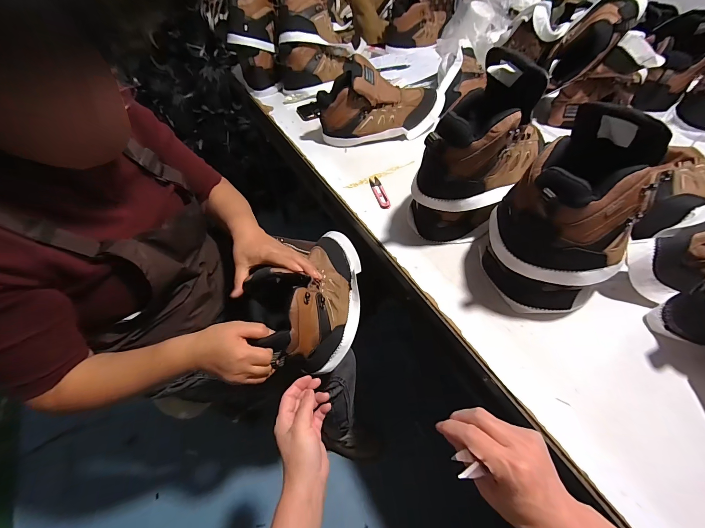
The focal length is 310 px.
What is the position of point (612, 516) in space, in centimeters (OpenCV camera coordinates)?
(26.7, 26.0, 31.7)

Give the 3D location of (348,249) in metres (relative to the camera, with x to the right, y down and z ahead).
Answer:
(-0.008, -0.029, 0.626)

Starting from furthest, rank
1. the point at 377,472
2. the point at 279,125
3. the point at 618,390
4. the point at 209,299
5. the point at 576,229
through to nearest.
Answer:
the point at 377,472
the point at 279,125
the point at 209,299
the point at 618,390
the point at 576,229

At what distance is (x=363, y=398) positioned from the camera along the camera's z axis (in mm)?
1088

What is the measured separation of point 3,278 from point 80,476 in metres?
1.056

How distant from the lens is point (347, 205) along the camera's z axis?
63.3 cm

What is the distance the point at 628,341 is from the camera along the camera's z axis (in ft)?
1.387

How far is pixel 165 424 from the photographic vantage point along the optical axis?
1042mm

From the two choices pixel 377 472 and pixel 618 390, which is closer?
pixel 618 390

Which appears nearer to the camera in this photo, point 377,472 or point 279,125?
point 279,125

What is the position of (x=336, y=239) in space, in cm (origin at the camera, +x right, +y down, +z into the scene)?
(-3.3, -5.1, 64.1)

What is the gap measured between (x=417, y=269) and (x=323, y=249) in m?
0.203

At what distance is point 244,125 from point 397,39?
3.180 ft

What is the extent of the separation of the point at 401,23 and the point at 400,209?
79.7 centimetres

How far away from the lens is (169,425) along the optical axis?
103.8 cm

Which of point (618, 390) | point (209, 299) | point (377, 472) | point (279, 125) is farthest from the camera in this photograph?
point (377, 472)

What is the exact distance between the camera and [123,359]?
439mm

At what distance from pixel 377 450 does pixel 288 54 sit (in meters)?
1.243

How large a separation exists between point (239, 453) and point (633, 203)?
1.144m

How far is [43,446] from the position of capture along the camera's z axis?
1072 mm

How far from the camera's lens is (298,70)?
2.919 feet

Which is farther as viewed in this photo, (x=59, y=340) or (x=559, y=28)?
(x=559, y=28)

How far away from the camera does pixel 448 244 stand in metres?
0.554
